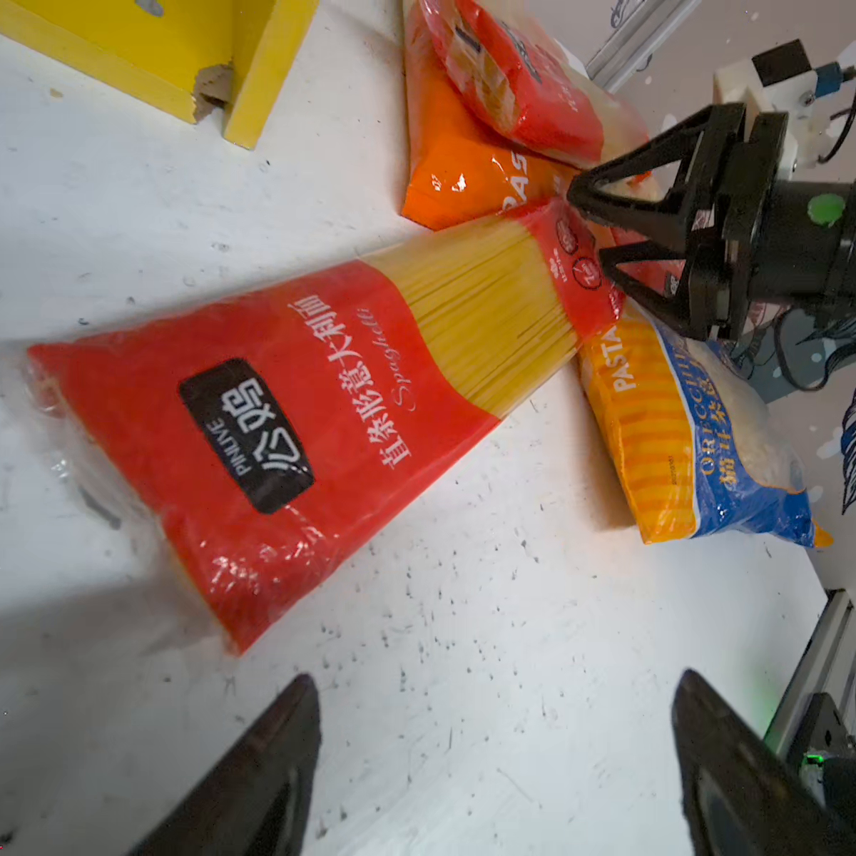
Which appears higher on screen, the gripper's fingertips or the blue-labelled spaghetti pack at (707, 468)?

The blue-labelled spaghetti pack at (707, 468).

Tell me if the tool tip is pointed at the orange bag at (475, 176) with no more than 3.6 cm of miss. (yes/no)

No.

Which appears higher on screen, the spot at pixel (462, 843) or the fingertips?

The fingertips.

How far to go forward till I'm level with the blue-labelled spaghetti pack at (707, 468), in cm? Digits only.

19

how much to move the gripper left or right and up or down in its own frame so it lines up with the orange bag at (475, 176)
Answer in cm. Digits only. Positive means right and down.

(-1, -8)

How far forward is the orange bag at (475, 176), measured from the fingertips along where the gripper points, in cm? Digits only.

25

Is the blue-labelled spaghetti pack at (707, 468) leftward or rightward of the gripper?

right

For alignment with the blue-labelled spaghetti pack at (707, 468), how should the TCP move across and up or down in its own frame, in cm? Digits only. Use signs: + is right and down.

(14, 7)

